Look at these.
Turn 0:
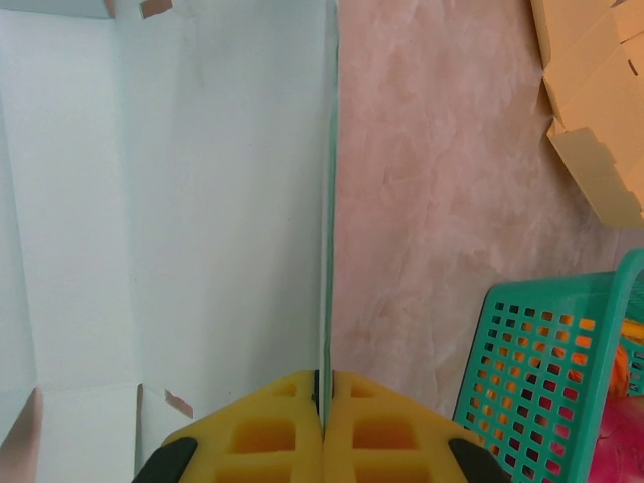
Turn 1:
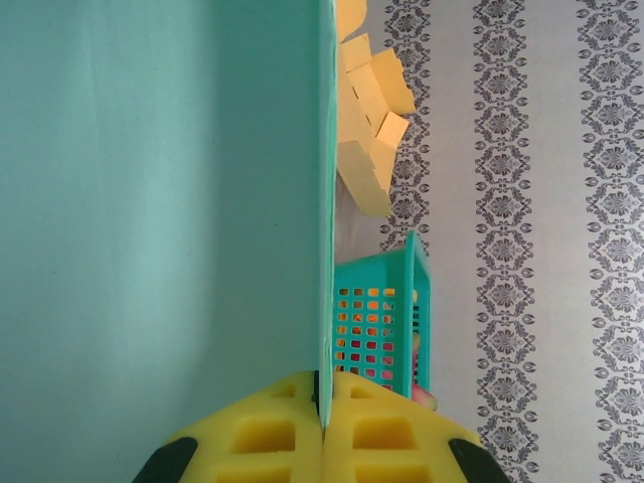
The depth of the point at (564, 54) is 540 mm.
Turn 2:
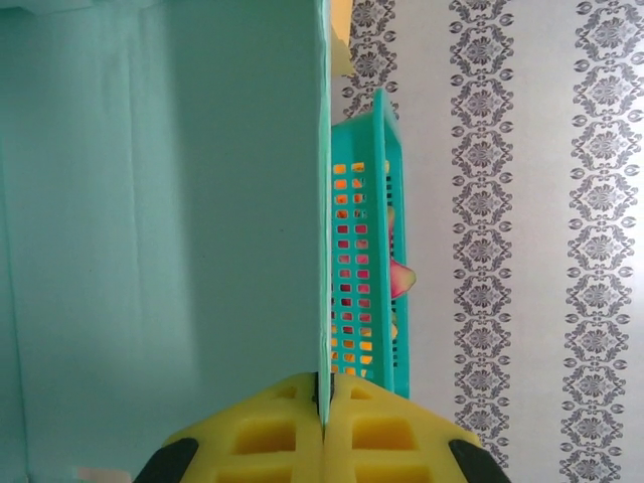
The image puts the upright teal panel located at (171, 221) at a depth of 135 mm.
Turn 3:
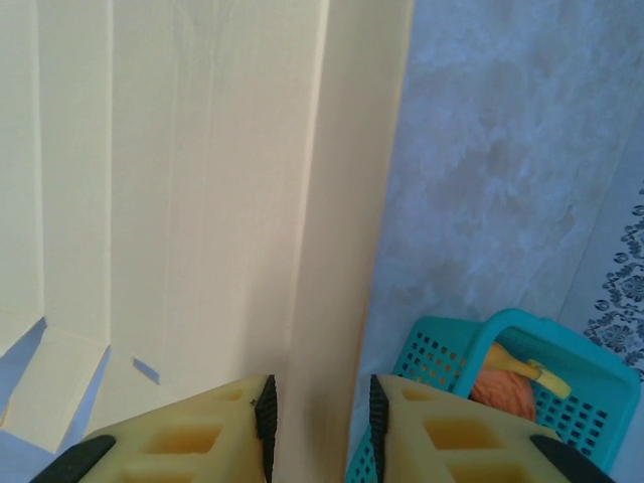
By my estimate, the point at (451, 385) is 302 mm from the camera.
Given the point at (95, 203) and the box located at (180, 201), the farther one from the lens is the point at (95, 203).
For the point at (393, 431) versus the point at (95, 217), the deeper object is the point at (95, 217).
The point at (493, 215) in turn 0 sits 316 mm from the camera.
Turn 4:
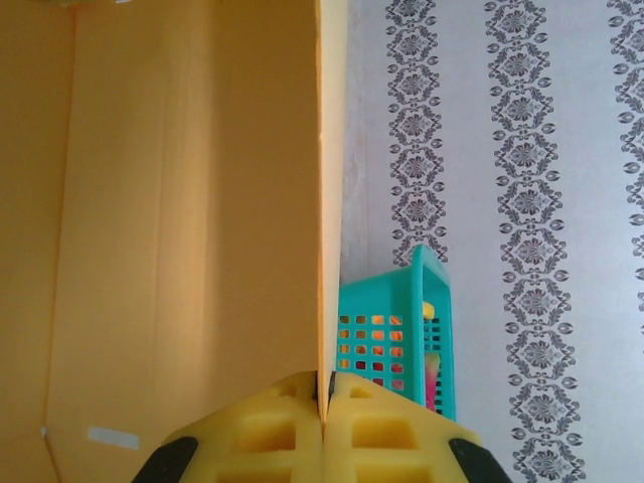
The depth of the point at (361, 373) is 277 mm.
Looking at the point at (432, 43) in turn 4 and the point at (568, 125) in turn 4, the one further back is the point at (432, 43) in turn 4.
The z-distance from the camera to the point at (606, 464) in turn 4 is 417 mm.
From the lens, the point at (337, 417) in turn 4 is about 70 mm away.
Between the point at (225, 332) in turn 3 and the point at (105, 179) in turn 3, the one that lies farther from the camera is the point at (105, 179) in turn 3.
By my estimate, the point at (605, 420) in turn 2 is 500 mm from the camera.
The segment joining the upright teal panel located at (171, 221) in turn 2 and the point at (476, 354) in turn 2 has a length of 492 mm.
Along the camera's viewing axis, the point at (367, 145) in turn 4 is 559 mm out.
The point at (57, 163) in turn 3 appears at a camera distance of 173 mm.
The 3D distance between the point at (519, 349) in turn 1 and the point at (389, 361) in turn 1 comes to 288 mm.
